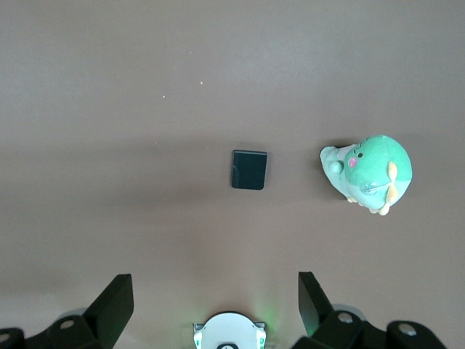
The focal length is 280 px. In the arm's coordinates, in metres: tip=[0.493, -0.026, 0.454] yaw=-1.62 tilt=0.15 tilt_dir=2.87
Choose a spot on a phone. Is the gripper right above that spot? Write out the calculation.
Phone: at (249, 169)
Where the gripper would land: (233, 148)
Offset right in the image ≈ 0.033 m
Offset up in the image ≈ -0.044 m
Image right, in the arm's axes = (cos(yaw), sin(yaw)) = (cos(-1.62), sin(-1.62)) = (-0.049, -0.999)
Image up, in the arm's axes = (-sin(yaw), cos(yaw)) = (0.999, -0.049)
Move = offset right × image right + offset up × image up = 0.033 × (-0.049, -0.999) + (-0.044) × (0.999, -0.049) = (-0.046, -0.031) m
Target = tip + move = (0.493, -0.026) + (-0.046, -0.031) = (0.447, -0.057) m
Length of the move = √((-0.046)² + (-0.031)²) = 0.055 m
Lined up (within 0.02 m)? 0.055 ≥ 0.02, so no
